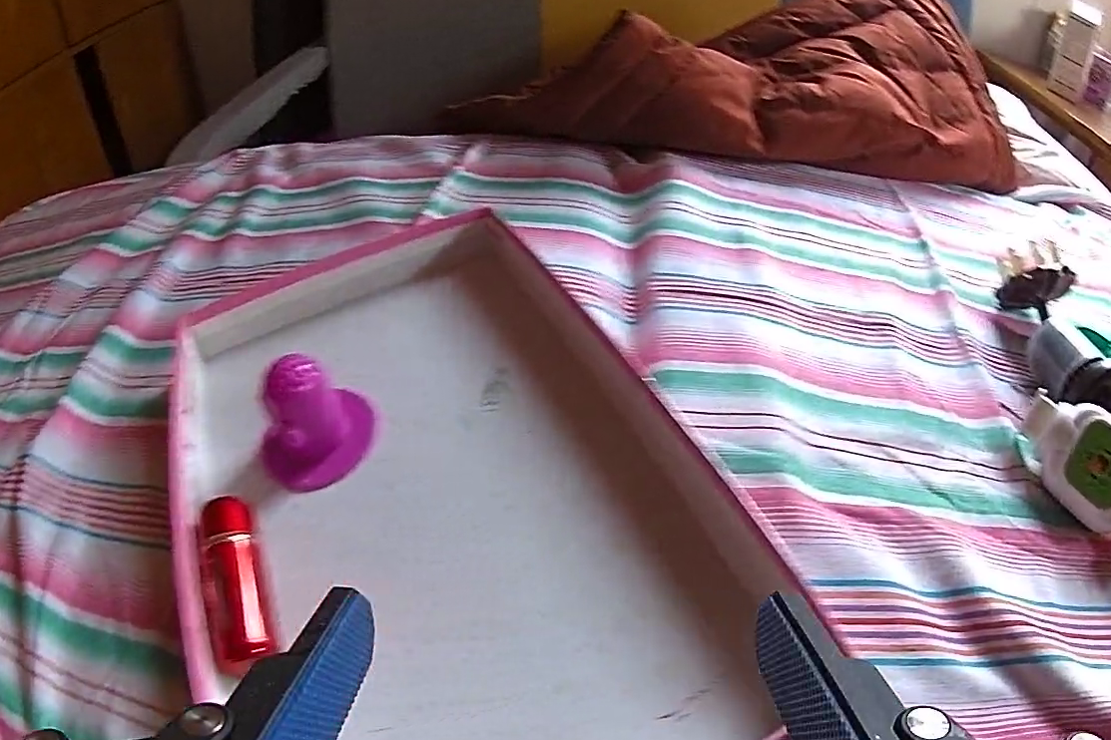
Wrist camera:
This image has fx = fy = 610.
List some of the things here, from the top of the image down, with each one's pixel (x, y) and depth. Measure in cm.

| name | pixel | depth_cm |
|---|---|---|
| purple plastic toy | [319, 432] | 23.9 |
| red cylindrical bottle | [242, 627] | 17.9 |

